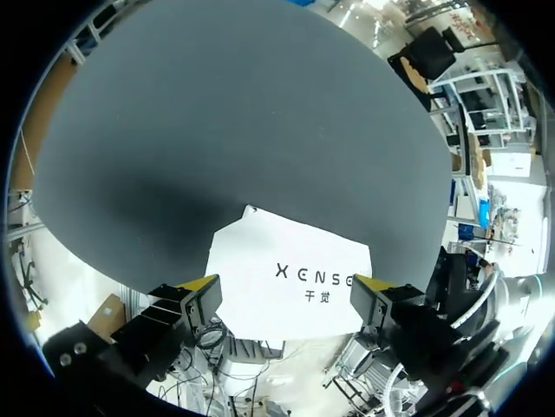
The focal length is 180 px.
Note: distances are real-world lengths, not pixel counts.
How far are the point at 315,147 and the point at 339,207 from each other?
0.344 feet

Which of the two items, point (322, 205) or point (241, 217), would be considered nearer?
point (241, 217)

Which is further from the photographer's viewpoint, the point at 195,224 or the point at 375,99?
the point at 375,99

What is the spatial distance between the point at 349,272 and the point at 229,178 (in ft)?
0.737

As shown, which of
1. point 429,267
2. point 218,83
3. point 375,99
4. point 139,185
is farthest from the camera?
point 429,267

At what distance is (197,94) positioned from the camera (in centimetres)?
19.7

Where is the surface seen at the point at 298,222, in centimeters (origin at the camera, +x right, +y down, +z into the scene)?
(1.8, 1.1, 25.0)

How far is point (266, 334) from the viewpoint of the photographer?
0.199 meters

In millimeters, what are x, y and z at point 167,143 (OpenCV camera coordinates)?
(-155, -94, 192)

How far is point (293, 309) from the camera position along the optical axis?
221mm

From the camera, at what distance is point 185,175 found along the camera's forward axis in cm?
20.5

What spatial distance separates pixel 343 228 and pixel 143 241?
310 mm

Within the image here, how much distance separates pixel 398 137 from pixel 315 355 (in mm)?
1777

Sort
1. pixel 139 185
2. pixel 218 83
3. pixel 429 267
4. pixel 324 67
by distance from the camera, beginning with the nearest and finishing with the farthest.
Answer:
pixel 139 185 < pixel 218 83 < pixel 324 67 < pixel 429 267

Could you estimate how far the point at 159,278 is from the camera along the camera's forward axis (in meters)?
0.199

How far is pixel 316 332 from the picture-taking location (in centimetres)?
22.6

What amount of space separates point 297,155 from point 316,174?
0.137ft

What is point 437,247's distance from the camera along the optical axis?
0.476 m

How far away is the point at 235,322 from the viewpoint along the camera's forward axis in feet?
0.622

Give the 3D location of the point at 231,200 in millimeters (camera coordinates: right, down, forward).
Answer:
(-71, -19, 231)

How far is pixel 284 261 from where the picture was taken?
0.228 meters

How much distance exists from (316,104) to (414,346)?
1.056 ft

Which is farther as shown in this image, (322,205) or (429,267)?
(429,267)
